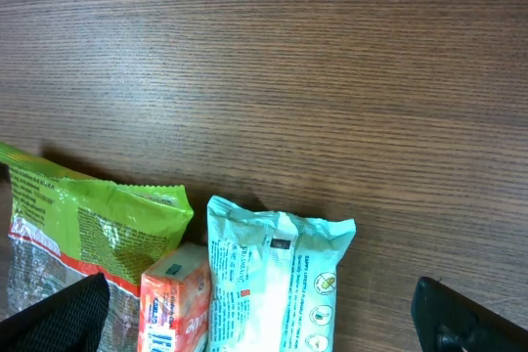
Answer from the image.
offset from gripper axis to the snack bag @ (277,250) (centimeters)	right by 0.8 / down by 3.1
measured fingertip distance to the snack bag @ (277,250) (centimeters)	6.7
